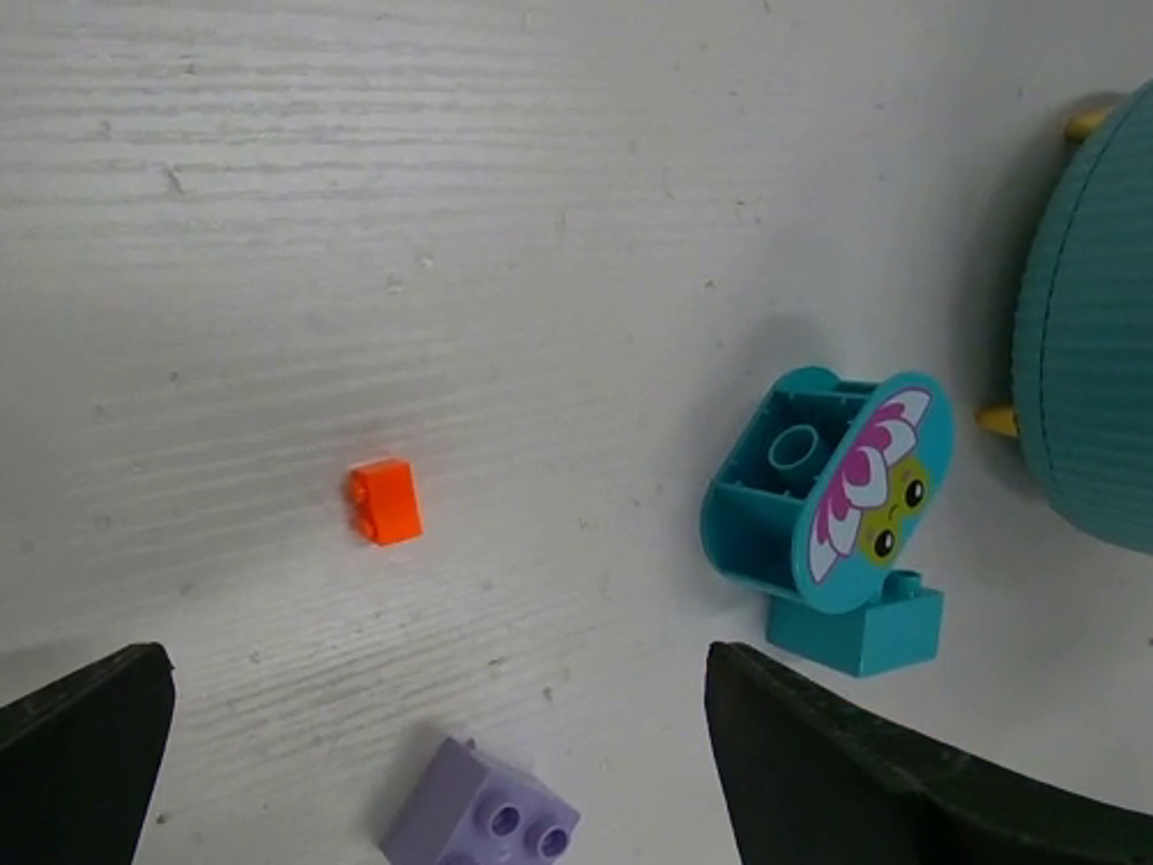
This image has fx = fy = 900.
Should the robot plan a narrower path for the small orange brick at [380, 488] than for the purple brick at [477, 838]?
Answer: yes
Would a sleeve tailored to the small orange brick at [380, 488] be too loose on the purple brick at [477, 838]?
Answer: no
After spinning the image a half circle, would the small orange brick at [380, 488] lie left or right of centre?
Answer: right
